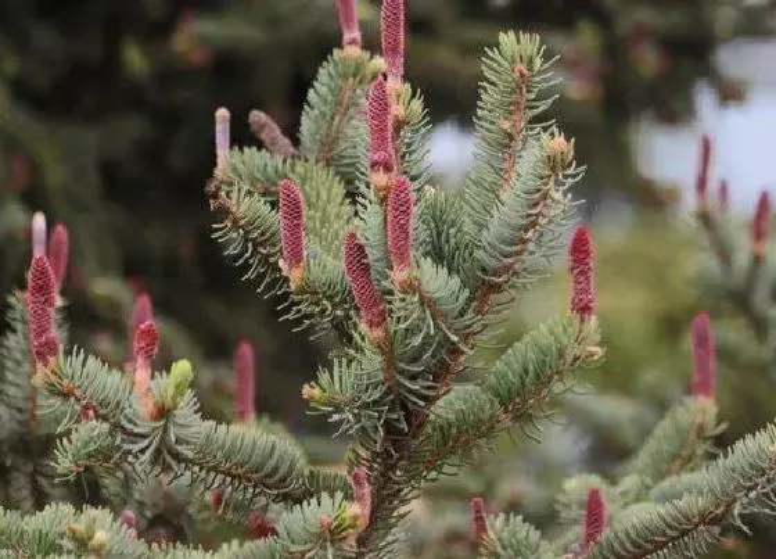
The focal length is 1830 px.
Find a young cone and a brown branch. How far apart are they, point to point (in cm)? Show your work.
Young cone: pixel (399, 229), depth ≈ 66.8 cm
Brown branch: pixel (512, 407), depth ≈ 72.8 cm
Difference across the image ≈ 8.2 cm
Depth difference = 72.8 - 66.8 = 6.0 cm
Distance = √(difference across the image² + depth difference²) = √(8.2² + 6.0²) = 10.2 cm
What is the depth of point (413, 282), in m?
0.671
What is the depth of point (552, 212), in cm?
70.2
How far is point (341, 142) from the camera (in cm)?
86.7
